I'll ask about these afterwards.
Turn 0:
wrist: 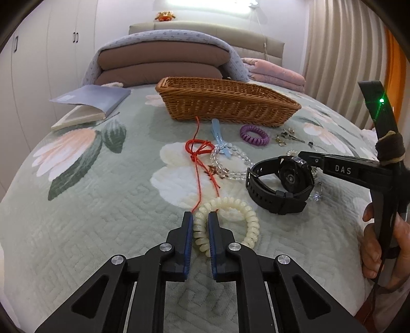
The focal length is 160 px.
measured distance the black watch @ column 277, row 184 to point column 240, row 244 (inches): 4.5
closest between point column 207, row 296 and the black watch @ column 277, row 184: point column 207, row 296
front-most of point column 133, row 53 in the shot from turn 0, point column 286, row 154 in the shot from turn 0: point column 286, row 154 in the shot from turn 0
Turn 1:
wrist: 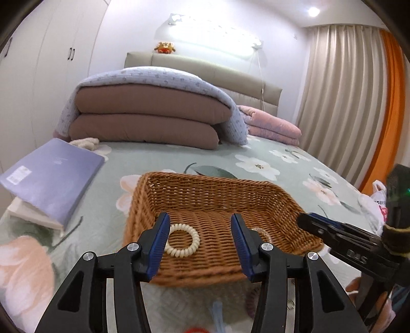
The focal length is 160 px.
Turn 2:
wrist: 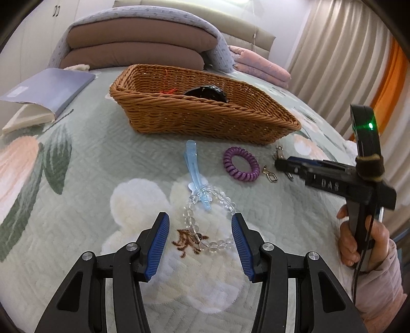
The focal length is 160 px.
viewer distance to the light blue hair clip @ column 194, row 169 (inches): 6.5
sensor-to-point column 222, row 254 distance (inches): 4.7
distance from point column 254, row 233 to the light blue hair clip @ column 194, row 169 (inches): 3.8
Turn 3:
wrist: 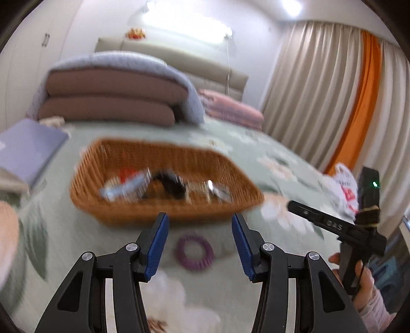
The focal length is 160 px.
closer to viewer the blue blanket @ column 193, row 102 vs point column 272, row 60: blue blanket @ column 193, row 102
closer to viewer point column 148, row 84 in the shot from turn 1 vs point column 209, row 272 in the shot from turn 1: point column 209, row 272 in the shot from turn 1
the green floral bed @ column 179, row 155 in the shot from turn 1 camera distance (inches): 20.7
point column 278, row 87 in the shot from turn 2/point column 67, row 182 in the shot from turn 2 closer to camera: point column 67, row 182 in the shot from turn 2
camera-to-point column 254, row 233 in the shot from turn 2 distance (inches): 3.5
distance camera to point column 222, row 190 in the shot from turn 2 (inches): 6.6
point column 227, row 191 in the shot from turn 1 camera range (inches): 11.7
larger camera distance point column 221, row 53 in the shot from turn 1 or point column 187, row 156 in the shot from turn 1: point column 221, row 53 in the shot from turn 1
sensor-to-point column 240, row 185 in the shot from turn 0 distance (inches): 6.6
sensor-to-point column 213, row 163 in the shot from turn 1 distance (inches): 20.6
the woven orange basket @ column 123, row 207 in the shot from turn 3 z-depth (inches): 5.8
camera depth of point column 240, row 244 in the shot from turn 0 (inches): 3.2
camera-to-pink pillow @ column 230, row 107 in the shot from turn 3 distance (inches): 50.7
